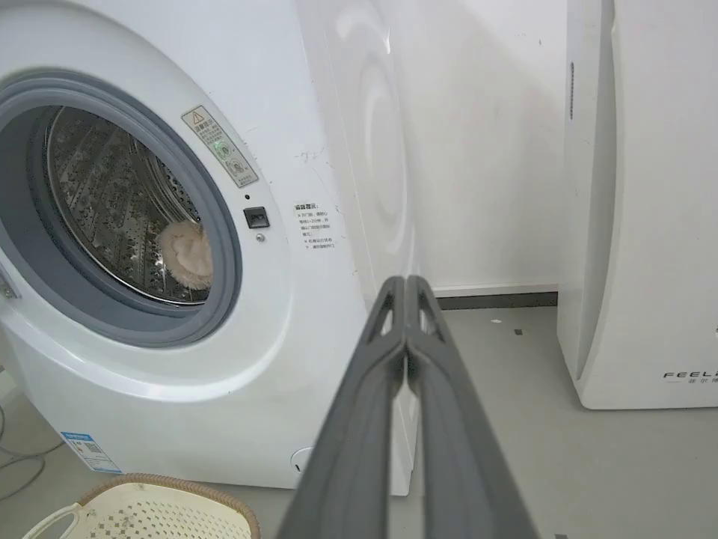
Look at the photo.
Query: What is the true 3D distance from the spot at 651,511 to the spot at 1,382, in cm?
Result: Close to 162.3 centimeters.
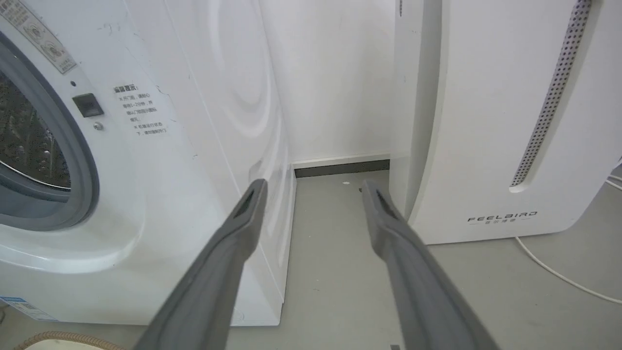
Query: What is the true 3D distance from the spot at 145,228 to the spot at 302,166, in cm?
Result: Close to 60.7 centimeters.
